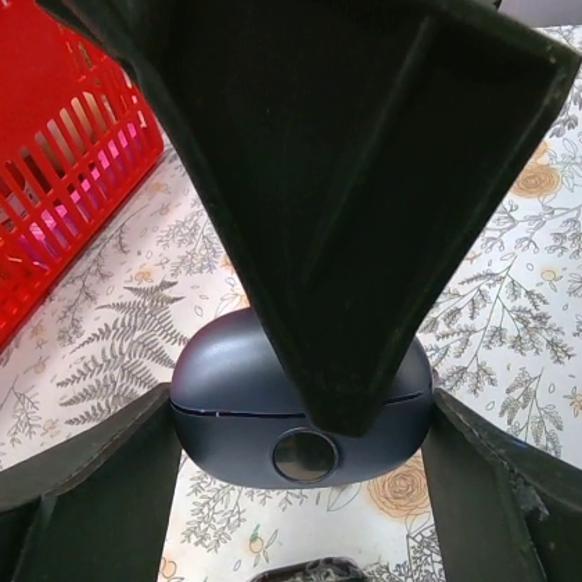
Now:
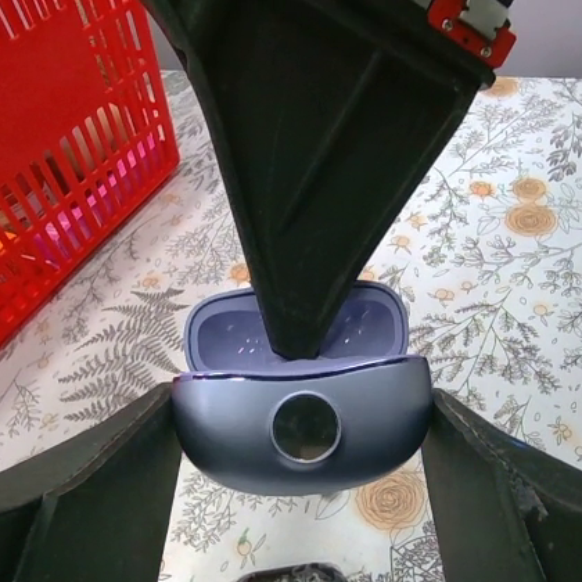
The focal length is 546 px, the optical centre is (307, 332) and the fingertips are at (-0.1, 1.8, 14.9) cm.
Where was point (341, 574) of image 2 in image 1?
[357, 567]
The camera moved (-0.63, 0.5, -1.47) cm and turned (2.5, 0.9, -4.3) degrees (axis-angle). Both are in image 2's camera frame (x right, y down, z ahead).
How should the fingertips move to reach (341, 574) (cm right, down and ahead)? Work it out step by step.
Match in image 1: (357, 567)
Lens distortion: small
With the camera's turn undone = (357, 567) rotated by (-2.5, -0.9, 4.3) degrees = (330, 598)
Shift in y = 598 - 574 = 24 px
Pixels from centre = 598 - 332 = 266 px
Depth = (focal length · move down - pixels from centre · move ahead) / shift = (546 · 0.5 - 266 · (-1.47)) / 24 = (273 - (-391.02)) / 24 = 664.02 / 24 = 27.7 cm
Right of the camera = (x - centre x) · depth / focal length = (341 - 307) · 27.7 / 546 = 1.7 cm
Down from the camera = (y - centre y) · depth / focal length = (574 - 332) · 27.7 / 546 = 12.3 cm
From the fingertips = (right, down, depth) - fingertips = (1.7, 12.3, 27.7) - (-0.1, 1.8, 14.9) = (1.8, 10.5, 12.8) cm
If I closed now, would that point be between the fingertips? no
